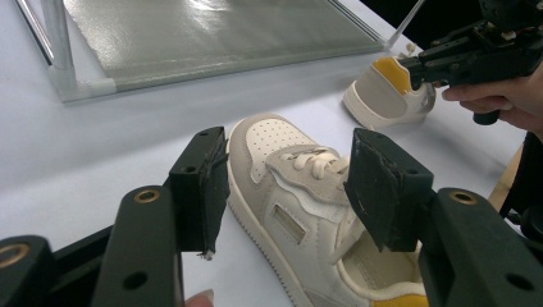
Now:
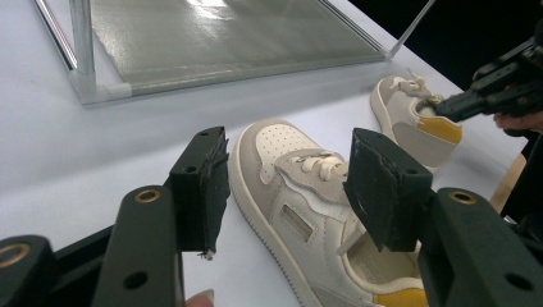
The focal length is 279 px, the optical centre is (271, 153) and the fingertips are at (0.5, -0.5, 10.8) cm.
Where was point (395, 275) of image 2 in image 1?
[393, 279]
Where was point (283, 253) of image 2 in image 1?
[276, 255]
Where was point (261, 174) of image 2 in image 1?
[252, 172]
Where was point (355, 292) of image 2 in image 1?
[350, 298]
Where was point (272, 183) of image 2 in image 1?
[262, 182]
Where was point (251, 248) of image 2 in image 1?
[243, 249]
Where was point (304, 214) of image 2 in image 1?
[296, 215]
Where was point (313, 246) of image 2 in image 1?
[306, 249]
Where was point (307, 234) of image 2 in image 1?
[300, 236]
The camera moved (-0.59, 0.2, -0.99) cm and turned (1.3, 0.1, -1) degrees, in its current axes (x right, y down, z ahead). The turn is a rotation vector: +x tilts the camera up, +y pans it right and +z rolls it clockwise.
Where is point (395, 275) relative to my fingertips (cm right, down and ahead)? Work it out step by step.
In image 1: (393, 279)
Lens distortion: small
Corrected for the turn = (393, 279) rotated by (-1.3, -0.1, 1) degrees = (391, 289)
Shift in y = 289 - 275 = 14 px
Pixels from centre = 289 - 153 = 136 px
Depth = (focal length * move down - pixels from centre * move ahead) / shift = (279 * 0.2 - 136 * (-0.99)) / 14 = (55.8 - (-134.64)) / 14 = 190.44 / 14 = 13.6 cm
Right of the camera = (x - centre x) * depth / focal length = (395 - 271) * 13.6 / 279 = 6.0 cm
Down from the camera = (y - centre y) * depth / focal length = (275 - 153) * 13.6 / 279 = 5.9 cm
From the fingertips = (right, down, depth) - fingertips = (6.0, 5.9, 13.6) - (0.5, -0.5, 10.8) = (5.5, 6.4, 2.8) cm
Between the fingers? no
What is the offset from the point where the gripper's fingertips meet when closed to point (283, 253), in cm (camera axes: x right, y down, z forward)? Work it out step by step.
In image 1: (276, 255)
Lens distortion: small
Corrected for the turn = (276, 255) rotated by (-1.3, -0.1, 1) degrees = (274, 262)
Shift in x = 274 - 283 = -9 px, too small to triangulate
Estimated depth: about 16.9 cm
Right of the camera = (x - centre x) * depth / focal length = (283 - 271) * 16.9 / 279 = 0.7 cm
Down from the camera = (y - centre y) * depth / focal length = (253 - 153) * 16.9 / 279 = 6.1 cm
From the fingertips = (right, down, depth) - fingertips = (0.7, 6.1, 16.9) - (0.5, -0.5, 10.8) = (0.2, 6.6, 6.1) cm
Between the fingers? no
